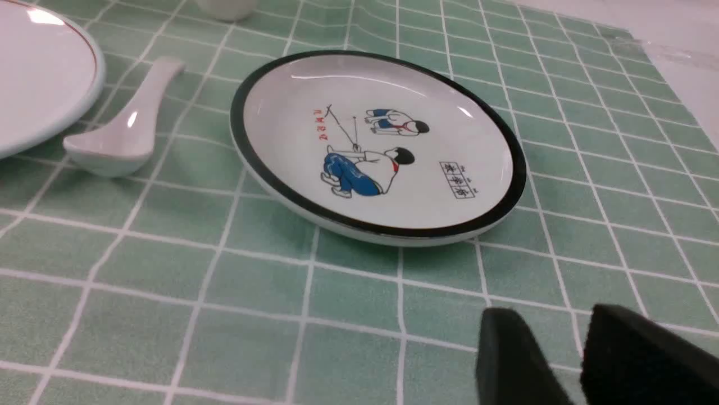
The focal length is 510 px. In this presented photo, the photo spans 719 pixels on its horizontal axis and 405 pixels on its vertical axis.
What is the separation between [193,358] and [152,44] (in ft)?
0.869

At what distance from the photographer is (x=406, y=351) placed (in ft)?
0.813

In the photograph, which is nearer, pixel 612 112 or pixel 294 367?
pixel 294 367

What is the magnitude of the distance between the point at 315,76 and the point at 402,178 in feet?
0.370

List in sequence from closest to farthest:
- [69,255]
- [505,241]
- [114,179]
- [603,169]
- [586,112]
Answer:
[69,255] < [114,179] < [505,241] < [603,169] < [586,112]

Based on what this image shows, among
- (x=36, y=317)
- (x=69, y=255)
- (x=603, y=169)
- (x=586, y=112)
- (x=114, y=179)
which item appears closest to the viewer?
(x=36, y=317)

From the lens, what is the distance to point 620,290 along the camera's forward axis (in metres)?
0.309

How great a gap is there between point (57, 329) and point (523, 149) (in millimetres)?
324

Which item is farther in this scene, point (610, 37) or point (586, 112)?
point (610, 37)

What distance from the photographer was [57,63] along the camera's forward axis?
324 millimetres

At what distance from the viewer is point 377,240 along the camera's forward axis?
27.5 centimetres

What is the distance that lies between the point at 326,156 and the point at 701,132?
36.9 cm

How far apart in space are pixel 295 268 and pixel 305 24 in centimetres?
28.1

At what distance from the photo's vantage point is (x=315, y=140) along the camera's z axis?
34.2 centimetres

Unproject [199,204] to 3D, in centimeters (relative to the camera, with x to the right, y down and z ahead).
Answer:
(-9.5, -0.4, 28.5)

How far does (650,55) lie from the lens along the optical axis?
1.924ft

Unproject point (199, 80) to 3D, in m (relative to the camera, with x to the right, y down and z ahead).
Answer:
(-0.122, -0.095, 0.368)

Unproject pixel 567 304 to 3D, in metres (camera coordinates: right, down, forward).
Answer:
(0.113, 0.053, 0.293)

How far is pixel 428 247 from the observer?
0.300 metres

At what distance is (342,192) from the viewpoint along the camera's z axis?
312 millimetres

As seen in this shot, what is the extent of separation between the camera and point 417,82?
403 millimetres

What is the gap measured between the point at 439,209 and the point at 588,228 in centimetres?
10.8

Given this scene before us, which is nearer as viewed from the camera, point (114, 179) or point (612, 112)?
point (114, 179)
